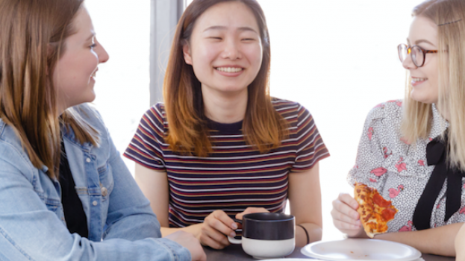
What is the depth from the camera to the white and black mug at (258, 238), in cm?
140.2
